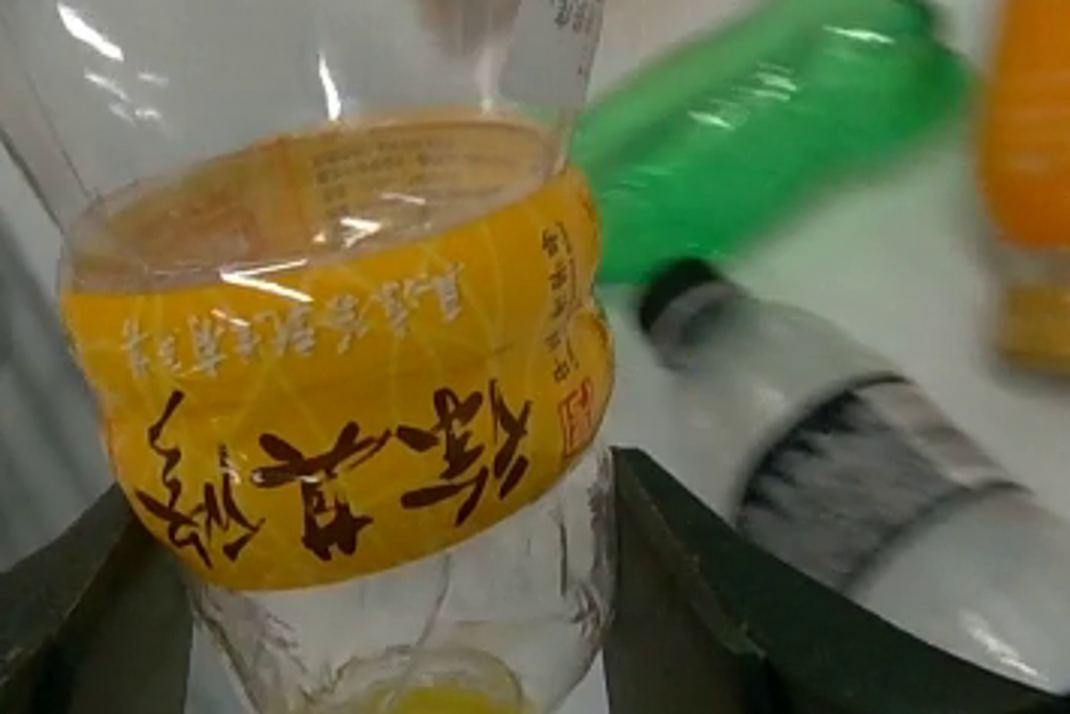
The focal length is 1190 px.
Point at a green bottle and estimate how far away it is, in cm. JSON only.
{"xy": [809, 88], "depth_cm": 33.5}
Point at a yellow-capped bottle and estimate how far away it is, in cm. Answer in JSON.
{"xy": [393, 194], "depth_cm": 10.8}
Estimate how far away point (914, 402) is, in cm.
27.8
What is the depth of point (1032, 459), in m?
0.298
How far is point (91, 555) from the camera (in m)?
0.102
